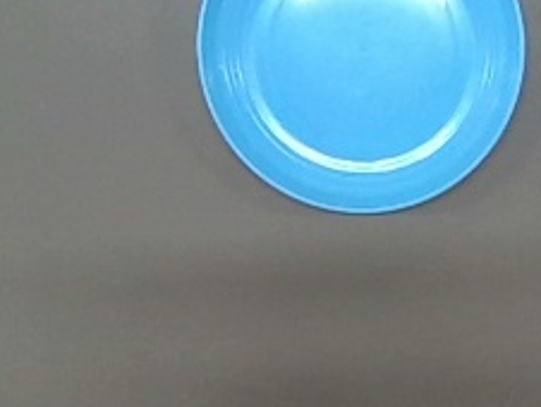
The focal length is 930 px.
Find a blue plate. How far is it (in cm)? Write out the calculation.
Pixel: (360, 32)
Opposite edges: (199, 46), (523, 46)
Size in pixels = 523 − 199 = 324 px
Physical size ≈ 19.7 cm
Distance = focal length × physical size / size in pixels = 930 × 19.7 / 324 = 56.5 cm
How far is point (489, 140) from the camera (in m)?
0.579
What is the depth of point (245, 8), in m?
0.568
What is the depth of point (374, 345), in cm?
62.6
